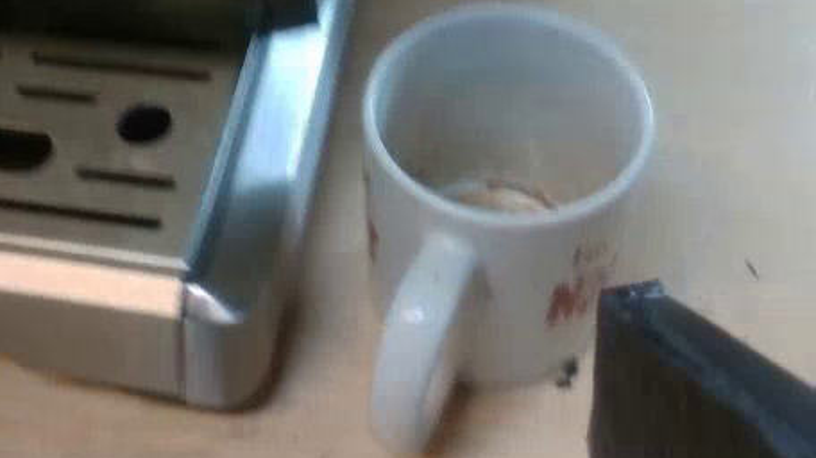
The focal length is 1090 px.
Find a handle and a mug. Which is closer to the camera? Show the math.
Handle: at (428, 328), depth ≈ 28.9 cm
Mug: at (507, 118), depth ≈ 36.7 cm
Depths: 28.9 < 36.7
Answer: handle
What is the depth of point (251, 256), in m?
0.341
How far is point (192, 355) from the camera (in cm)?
33.4
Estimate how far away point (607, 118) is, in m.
0.331
